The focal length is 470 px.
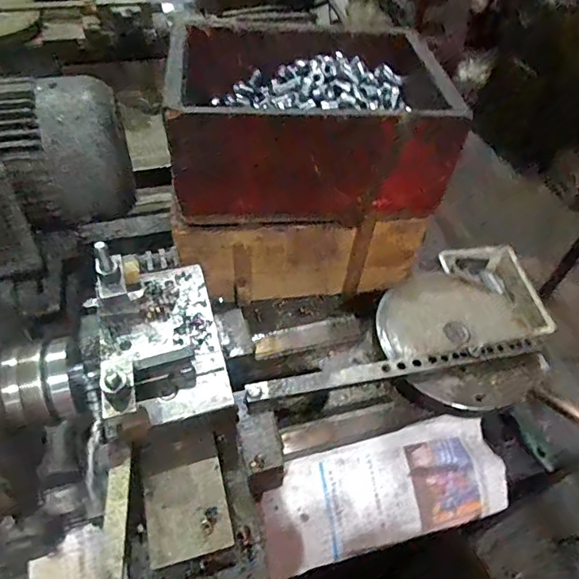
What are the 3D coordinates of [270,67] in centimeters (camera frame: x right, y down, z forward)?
(-2.8, -33.1, 70.5)

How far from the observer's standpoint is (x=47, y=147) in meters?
0.574

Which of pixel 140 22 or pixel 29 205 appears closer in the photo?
pixel 29 205

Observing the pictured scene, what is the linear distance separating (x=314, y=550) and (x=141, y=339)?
0.308m

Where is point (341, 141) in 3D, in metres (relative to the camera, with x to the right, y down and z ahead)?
(0.060, -0.172, 0.552)

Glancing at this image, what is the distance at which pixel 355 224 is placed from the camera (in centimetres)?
65.2

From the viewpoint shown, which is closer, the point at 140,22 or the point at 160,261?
the point at 160,261

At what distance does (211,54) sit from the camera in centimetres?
68.4

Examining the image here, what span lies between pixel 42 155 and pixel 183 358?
1.092 ft

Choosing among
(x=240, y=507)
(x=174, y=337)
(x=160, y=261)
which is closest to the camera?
(x=240, y=507)

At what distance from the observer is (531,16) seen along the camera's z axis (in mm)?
2171

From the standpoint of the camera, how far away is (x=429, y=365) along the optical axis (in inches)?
20.49

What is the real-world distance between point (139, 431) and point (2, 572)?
0.939 feet

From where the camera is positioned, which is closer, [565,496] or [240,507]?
[240,507]

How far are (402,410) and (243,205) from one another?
0.311 metres

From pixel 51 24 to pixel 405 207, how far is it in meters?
0.996

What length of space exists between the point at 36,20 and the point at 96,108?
72.8cm

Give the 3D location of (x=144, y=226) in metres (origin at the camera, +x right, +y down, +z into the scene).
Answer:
(-0.274, -0.119, 0.898)

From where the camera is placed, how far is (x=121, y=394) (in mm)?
392

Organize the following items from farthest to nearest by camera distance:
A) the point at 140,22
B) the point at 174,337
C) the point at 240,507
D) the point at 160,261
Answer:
1. the point at 140,22
2. the point at 160,261
3. the point at 174,337
4. the point at 240,507

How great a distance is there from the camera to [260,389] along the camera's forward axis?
0.485 metres

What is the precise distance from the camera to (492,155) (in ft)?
8.102

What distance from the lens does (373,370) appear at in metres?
0.511
